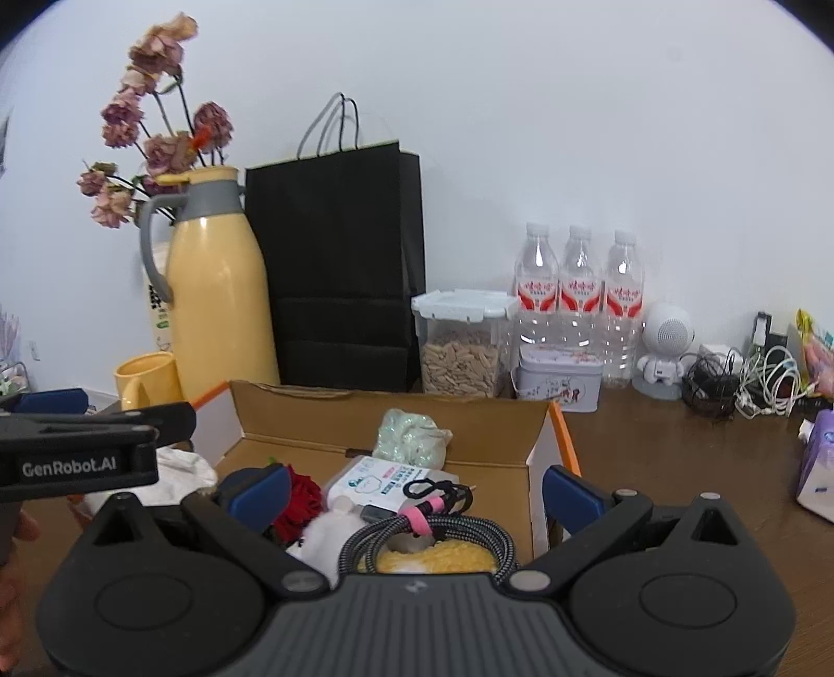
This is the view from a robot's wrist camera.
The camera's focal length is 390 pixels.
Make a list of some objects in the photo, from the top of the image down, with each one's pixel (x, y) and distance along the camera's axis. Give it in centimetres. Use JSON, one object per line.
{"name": "black paper bag", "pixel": [339, 235], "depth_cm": 47.6}
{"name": "plastic water bottle", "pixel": [625, 277], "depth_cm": 46.9}
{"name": "plastic water bottle", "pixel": [536, 278], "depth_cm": 49.8}
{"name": "plastic water bottle", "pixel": [581, 282], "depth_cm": 48.4}
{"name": "yellow thermos jug", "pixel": [213, 284], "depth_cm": 39.4}
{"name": "white robot figurine", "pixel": [668, 333], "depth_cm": 46.0}
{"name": "clear plastic food container", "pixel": [465, 337], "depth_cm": 45.9}
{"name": "yellow mug", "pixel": [148, 379], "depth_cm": 40.5}
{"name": "cardboard box", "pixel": [504, 448], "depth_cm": 34.7}
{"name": "red rose", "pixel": [305, 503], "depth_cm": 24.4}
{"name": "black braided cable", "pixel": [366, 544], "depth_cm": 18.7}
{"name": "white plush toy", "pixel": [320, 545], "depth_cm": 20.4}

